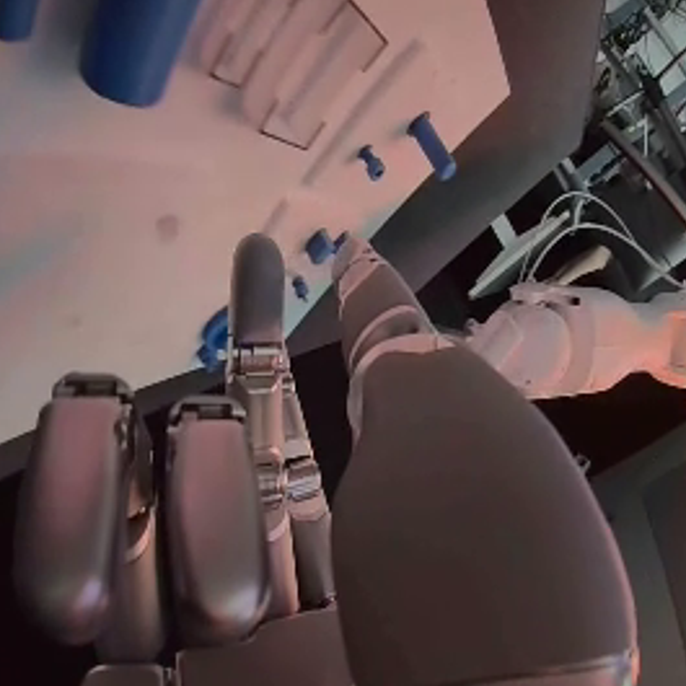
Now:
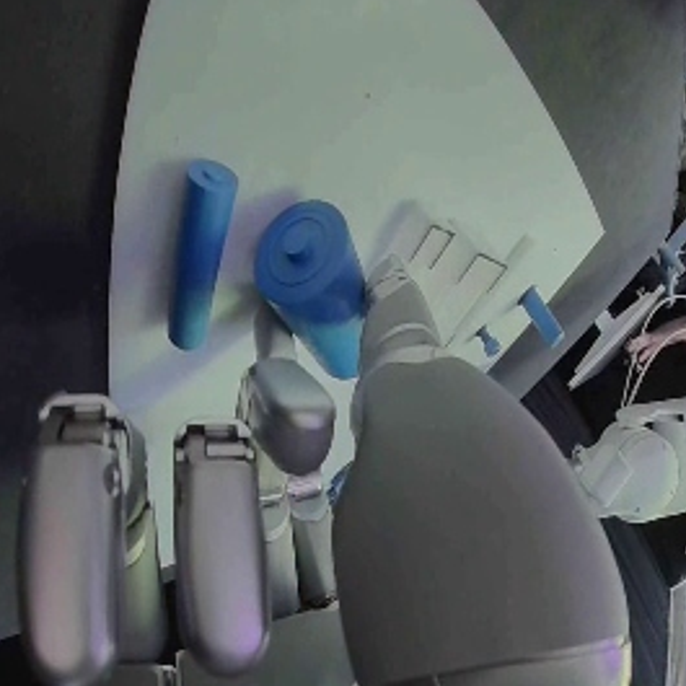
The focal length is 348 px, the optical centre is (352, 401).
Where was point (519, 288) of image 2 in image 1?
[410, 109]
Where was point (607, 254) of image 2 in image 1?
[512, 132]
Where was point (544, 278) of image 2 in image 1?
[440, 111]
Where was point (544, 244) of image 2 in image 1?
[441, 67]
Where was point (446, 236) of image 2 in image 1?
out of view
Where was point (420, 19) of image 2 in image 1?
out of view
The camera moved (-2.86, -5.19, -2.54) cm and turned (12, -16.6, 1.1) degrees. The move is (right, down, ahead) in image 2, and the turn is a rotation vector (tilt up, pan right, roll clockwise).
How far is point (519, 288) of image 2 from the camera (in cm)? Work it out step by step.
Same point in image 1: (410, 109)
Lens distortion: too large to triangulate
Depth ≈ 24.9 cm
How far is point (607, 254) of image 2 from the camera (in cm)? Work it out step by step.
Same point in image 1: (512, 132)
Lens distortion: too large to triangulate
Depth ≈ 35.5 cm
